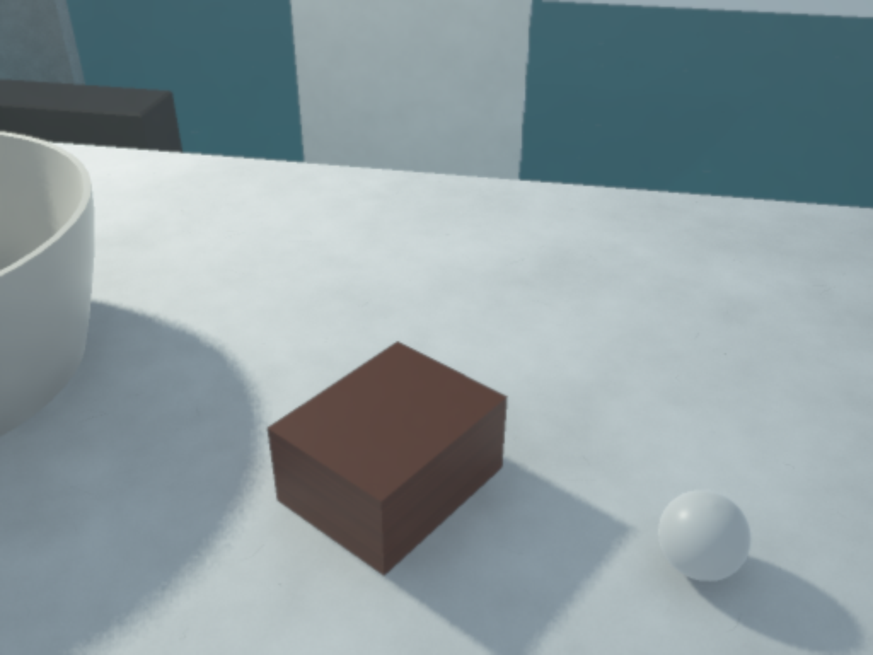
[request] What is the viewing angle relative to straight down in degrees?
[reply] 55
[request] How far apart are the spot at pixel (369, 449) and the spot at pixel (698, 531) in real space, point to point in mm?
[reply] 113
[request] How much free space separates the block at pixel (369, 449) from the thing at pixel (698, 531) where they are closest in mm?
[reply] 66
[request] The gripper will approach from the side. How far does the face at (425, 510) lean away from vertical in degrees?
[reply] 0
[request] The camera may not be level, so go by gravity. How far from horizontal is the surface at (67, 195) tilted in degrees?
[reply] 79
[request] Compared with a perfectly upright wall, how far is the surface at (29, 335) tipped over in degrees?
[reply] 14
